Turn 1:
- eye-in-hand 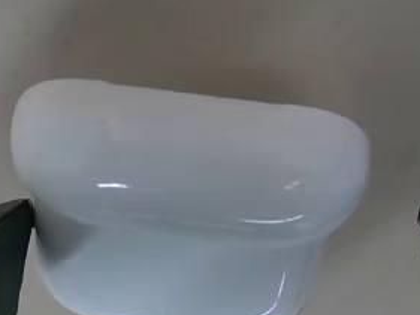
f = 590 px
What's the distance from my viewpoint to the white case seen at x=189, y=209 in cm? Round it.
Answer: 8 centimeters
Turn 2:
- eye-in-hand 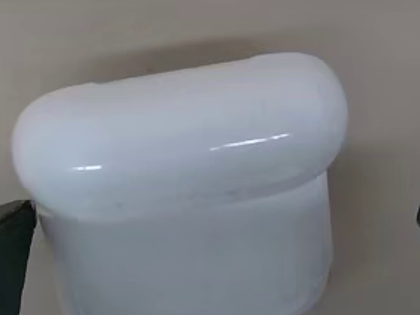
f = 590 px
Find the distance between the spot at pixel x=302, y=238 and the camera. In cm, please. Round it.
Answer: 9 centimeters
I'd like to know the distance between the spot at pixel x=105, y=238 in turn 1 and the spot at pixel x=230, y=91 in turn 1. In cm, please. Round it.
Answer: 3 centimeters
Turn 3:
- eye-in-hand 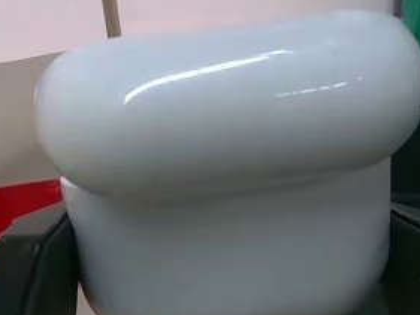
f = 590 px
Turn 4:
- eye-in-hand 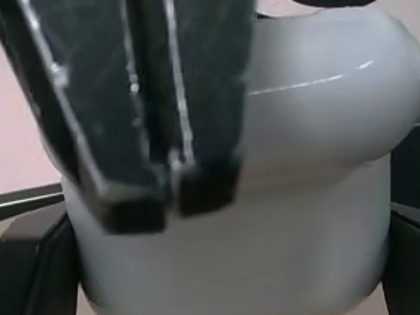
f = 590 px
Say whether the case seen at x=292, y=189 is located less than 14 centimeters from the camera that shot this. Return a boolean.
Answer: true
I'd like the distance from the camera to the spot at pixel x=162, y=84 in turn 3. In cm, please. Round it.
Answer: 7 centimeters
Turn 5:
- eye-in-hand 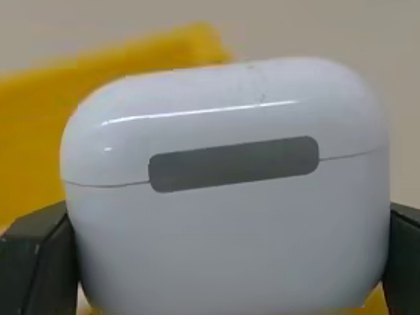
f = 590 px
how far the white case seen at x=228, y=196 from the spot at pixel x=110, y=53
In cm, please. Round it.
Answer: 12 centimeters
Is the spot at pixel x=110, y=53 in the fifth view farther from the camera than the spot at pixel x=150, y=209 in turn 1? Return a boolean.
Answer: true
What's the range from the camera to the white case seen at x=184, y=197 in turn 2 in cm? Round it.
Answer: 8 centimeters
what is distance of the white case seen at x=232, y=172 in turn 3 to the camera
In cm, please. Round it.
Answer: 8 centimeters
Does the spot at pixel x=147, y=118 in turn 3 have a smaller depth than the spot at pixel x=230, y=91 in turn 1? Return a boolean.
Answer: true
